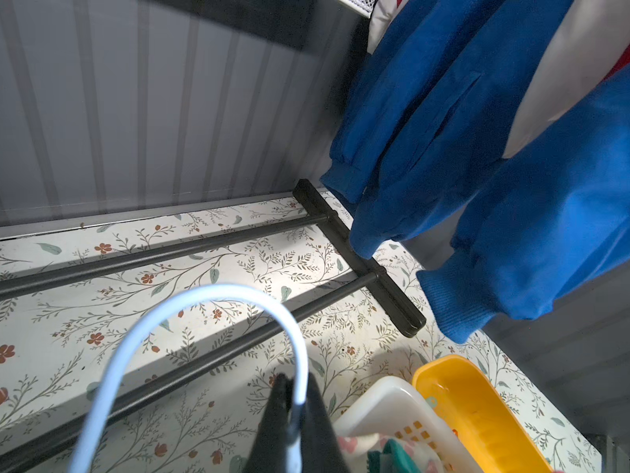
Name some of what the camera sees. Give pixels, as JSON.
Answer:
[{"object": "hanger", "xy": [201, 295]}]

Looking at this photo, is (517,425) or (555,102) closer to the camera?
(555,102)

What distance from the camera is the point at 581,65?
8.03 inches

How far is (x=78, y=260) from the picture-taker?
32.2cm

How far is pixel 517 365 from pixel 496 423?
0.300 meters

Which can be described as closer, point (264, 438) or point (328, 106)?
point (264, 438)

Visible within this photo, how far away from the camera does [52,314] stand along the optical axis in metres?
0.276

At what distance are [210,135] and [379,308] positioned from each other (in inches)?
16.69

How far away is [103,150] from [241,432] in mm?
386

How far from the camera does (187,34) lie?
1.040 feet

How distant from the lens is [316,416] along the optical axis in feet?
0.239

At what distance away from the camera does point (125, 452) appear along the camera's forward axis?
0.776ft

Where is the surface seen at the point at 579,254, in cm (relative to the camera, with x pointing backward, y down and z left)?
(-16.0, 0.9, -14.5)

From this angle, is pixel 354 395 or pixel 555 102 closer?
pixel 555 102

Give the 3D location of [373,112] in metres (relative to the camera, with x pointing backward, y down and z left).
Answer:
(-0.348, -0.149, -0.073)

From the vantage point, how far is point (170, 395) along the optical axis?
0.281 meters

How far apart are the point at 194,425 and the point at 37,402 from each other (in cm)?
14.8

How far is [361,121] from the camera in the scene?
14.30 inches
